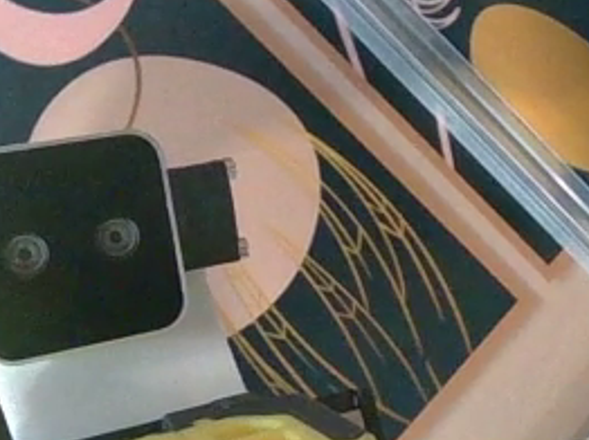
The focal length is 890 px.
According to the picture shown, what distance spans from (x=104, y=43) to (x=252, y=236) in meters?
0.206

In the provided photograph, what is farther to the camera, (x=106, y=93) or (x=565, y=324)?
(x=565, y=324)

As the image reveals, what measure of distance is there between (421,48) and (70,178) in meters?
0.654

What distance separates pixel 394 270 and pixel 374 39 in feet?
0.679

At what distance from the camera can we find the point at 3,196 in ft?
0.567

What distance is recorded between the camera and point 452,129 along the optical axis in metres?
0.812

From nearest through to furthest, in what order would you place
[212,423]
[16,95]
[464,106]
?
[212,423], [16,95], [464,106]

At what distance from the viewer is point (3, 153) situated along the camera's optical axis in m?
0.172

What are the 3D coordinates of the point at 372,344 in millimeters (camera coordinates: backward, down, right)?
(-775, 110, 68)

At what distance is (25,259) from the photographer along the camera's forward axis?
17.5 cm

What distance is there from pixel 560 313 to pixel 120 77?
0.447 m

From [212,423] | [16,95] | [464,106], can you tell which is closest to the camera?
[212,423]

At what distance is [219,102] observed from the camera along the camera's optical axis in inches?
30.63

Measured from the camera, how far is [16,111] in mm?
743

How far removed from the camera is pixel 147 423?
0.590ft

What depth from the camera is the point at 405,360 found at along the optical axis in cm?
77.9

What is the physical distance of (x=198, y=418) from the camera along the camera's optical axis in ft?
0.547

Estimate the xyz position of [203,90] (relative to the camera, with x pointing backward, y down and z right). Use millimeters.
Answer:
(-777, -110, -78)

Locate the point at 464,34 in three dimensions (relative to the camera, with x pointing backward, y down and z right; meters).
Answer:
(-0.762, -0.156, 0.144)

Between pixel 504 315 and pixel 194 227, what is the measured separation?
65.5 cm

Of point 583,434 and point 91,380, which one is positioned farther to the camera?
point 583,434

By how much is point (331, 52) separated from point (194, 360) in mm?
642
